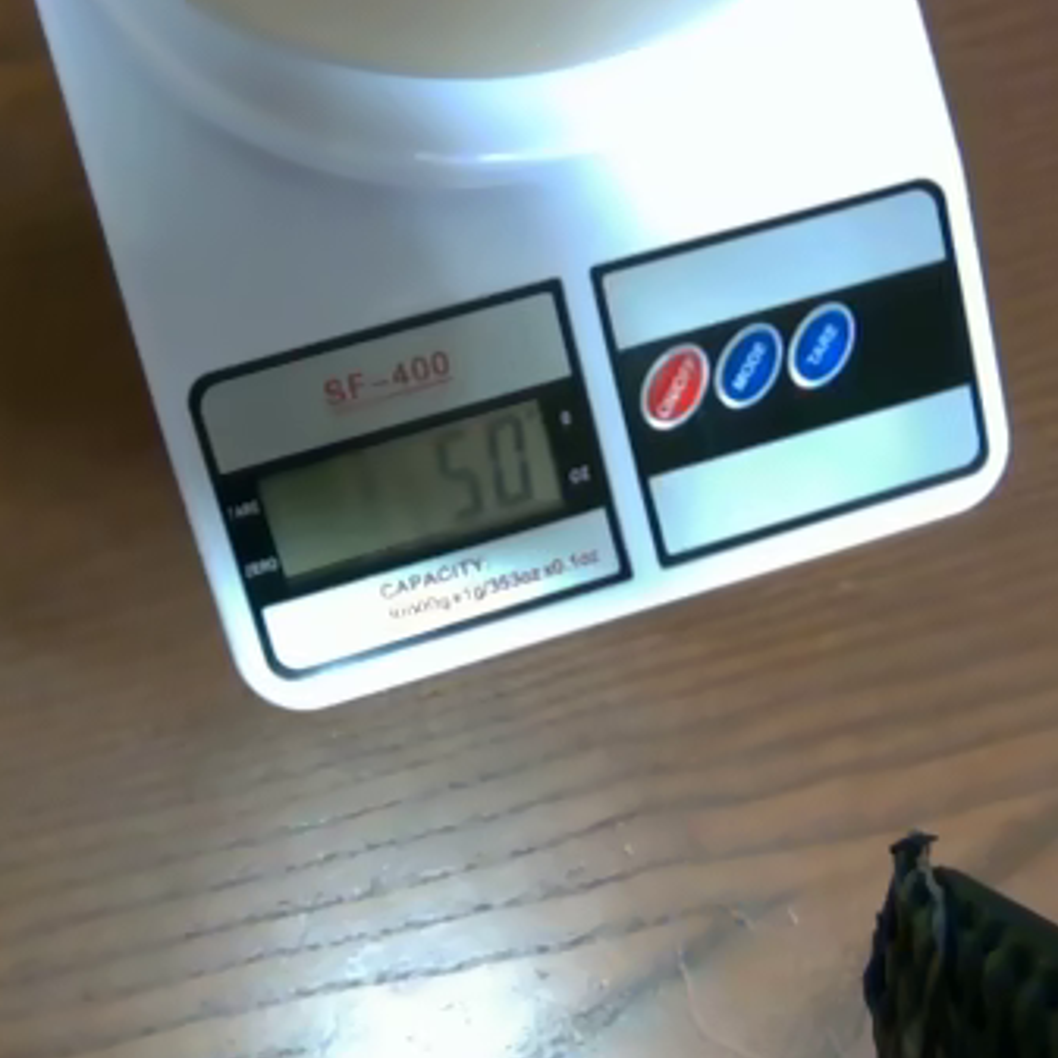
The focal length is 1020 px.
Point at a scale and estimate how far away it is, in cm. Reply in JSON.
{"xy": [557, 312], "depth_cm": 17.7}
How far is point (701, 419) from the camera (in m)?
0.182
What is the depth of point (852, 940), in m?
0.204
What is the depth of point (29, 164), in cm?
18.9
